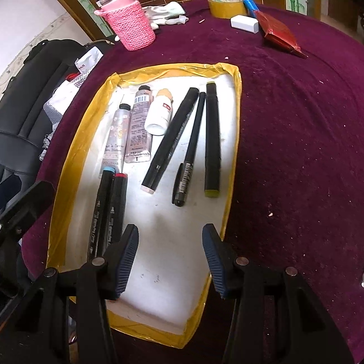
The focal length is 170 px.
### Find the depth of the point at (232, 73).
159 millimetres

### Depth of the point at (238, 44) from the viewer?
233 millimetres

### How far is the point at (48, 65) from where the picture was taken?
703 millimetres

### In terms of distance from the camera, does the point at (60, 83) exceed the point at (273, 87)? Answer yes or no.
yes

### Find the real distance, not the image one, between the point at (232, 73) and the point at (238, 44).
164 millimetres

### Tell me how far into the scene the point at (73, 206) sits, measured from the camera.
191 millimetres

